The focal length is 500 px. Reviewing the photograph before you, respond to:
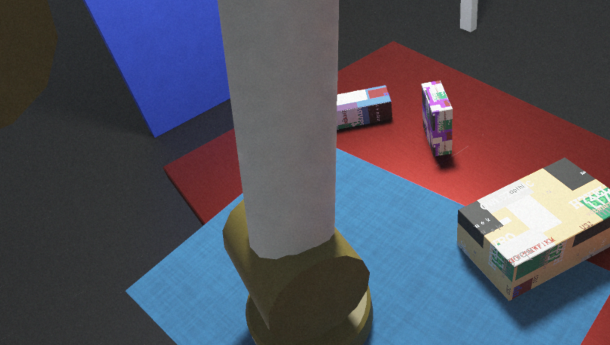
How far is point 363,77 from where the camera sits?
0.91m

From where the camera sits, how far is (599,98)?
168.2cm

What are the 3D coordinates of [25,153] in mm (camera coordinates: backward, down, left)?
(-2118, -82, 1199)

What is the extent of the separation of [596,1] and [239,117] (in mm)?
2282

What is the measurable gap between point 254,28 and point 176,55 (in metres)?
1.68

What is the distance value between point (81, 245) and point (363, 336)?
1374 millimetres

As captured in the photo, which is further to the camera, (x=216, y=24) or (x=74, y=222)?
(x=216, y=24)

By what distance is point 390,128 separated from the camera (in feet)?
2.60

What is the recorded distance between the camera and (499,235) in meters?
0.53

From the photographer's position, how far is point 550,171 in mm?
580

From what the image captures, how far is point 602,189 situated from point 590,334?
156 millimetres

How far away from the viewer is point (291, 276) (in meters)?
0.42

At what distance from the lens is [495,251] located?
20.62 inches

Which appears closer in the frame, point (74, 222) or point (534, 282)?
point (534, 282)

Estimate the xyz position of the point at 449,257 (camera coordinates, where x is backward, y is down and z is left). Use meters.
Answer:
(-0.596, 0.102, -0.173)

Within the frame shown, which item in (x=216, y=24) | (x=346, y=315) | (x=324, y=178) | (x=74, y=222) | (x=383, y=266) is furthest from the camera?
(x=216, y=24)

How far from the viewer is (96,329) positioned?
54.51 inches

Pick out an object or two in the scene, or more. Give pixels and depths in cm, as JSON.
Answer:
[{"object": "box", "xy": [539, 227], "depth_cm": 52.7}]
